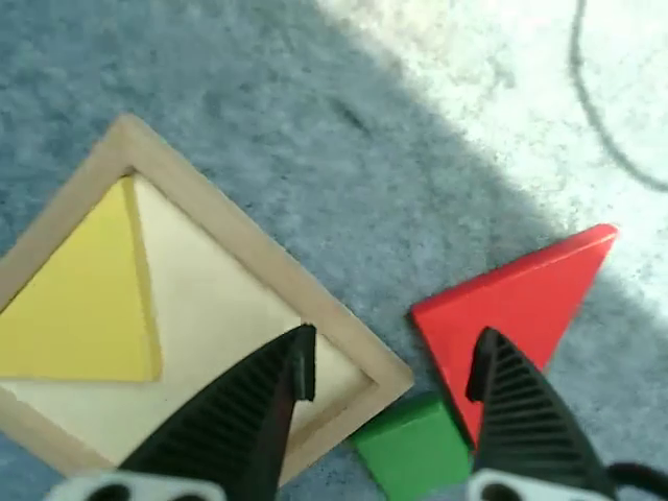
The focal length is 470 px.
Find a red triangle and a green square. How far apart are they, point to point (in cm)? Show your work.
Red triangle: at (511, 303), depth: about 15.0 cm
Green square: at (418, 450), depth: about 16.8 cm
Offset across the image: about 6.1 cm
Depth offset = 16.8 - 15.0 = 1.8 cm
Total distance = sqrt(offset across the image^2 + depth offset^2) = sqrt(6.1^2 + 1.8^2) = 6.4 cm
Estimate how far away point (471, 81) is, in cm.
13.7
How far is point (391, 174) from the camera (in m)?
0.146
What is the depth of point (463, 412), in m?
0.165
